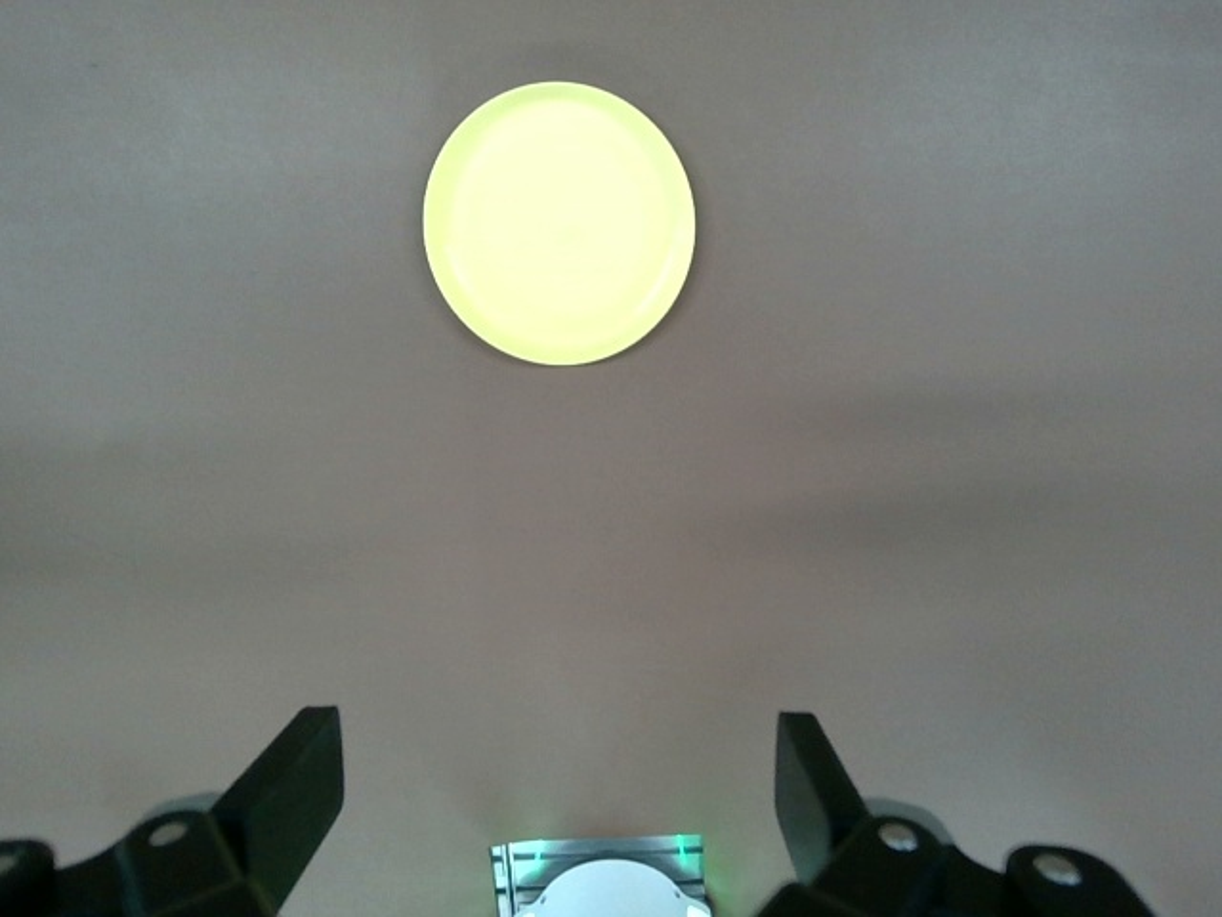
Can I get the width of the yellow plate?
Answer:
It measures about 7.2 inches.
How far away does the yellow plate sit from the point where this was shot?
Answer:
The camera is 20.0 inches from the yellow plate.
